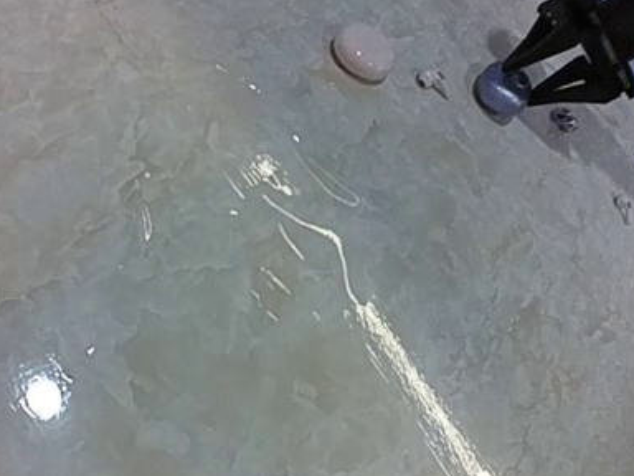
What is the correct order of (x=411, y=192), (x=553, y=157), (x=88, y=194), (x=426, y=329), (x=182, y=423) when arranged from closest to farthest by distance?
(x=182, y=423)
(x=88, y=194)
(x=426, y=329)
(x=411, y=192)
(x=553, y=157)

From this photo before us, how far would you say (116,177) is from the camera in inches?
11.27

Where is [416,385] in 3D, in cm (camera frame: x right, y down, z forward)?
(6.1, 8.8, 32.6)

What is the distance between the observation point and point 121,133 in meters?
0.298

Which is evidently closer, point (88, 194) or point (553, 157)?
point (88, 194)

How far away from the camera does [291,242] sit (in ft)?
1.060

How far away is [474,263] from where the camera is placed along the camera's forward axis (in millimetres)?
392

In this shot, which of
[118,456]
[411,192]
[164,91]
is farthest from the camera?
[411,192]

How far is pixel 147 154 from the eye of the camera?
30.1 cm

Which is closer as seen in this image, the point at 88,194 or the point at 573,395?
the point at 88,194

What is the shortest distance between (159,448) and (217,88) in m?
0.217

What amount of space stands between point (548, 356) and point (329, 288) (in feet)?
0.636

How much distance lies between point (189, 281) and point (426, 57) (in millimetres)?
303

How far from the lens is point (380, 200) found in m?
0.370

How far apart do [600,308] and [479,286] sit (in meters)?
0.155

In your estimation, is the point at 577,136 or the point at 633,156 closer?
the point at 577,136

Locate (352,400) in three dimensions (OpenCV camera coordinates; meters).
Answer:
(0.020, 0.090, 0.301)

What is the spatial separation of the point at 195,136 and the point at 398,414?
200 millimetres

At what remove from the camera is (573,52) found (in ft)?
2.022

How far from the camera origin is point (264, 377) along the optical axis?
282 millimetres

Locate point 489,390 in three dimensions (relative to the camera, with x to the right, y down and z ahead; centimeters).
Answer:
(11.6, 10.0, 35.4)

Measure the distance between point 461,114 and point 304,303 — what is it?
23.7 cm

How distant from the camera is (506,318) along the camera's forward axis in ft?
1.269
